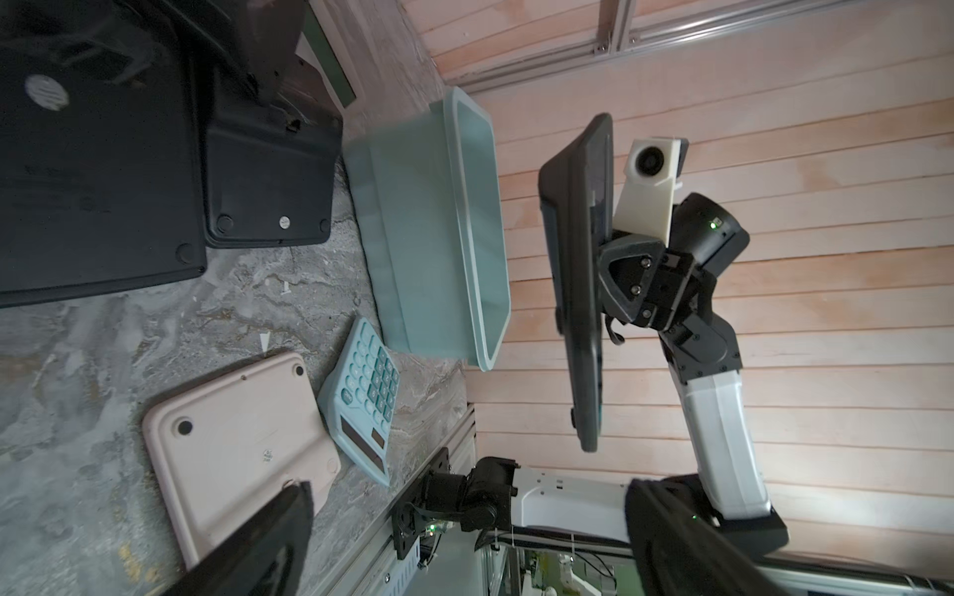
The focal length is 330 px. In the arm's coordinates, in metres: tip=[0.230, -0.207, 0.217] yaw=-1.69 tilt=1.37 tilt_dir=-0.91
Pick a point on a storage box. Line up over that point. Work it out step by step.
Storage box: at (429, 232)
Where the gripper would land: (33, 465)
Error right in the image: about 0.194 m
Error up in the image: about 0.193 m
Image right, in the arm's axes = (cos(yaw), sin(yaw)) = (cos(-1.69), sin(-1.69)) = (-0.119, -0.993)
Image up, in the arm's axes = (-sin(yaw), cos(yaw)) = (0.993, -0.119)
Move = error right * image right + error up * image up = 0.194 * (-0.119, -0.993) + 0.193 * (0.993, -0.119) = (0.169, -0.216) m
New position = tip + move = (0.230, -0.207) + (0.169, -0.216) = (0.399, -0.423) m
Distance to move = sqrt(0.169^2 + (-0.216)^2) = 0.274 m
Lined up before the move (within 0.02 m)? 0.274 >= 0.02, so no
